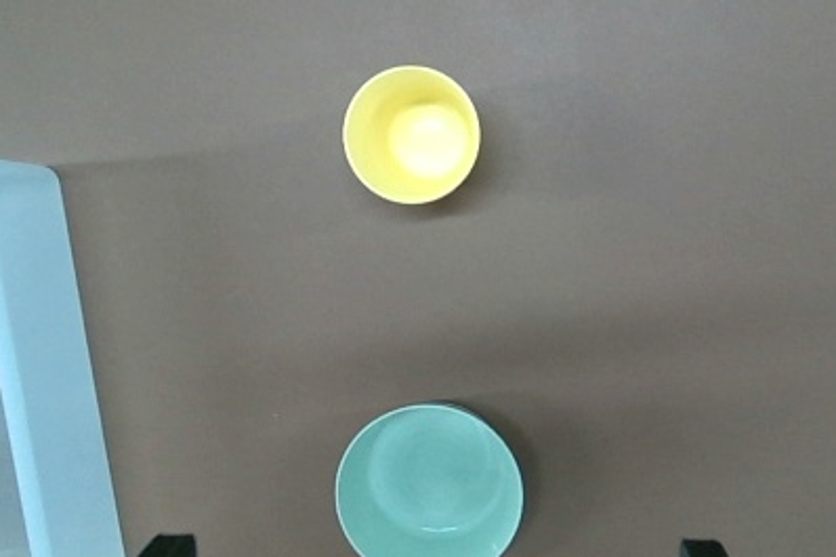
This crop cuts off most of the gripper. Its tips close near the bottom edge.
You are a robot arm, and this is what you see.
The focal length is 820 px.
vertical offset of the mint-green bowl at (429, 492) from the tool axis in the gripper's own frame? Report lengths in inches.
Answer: Down: 5.6 in
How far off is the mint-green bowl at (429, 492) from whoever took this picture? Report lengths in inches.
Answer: 22.1 in
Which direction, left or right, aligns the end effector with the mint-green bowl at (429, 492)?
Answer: Left
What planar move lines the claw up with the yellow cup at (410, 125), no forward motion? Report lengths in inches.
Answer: Left: 1.8 in and up: 4.2 in
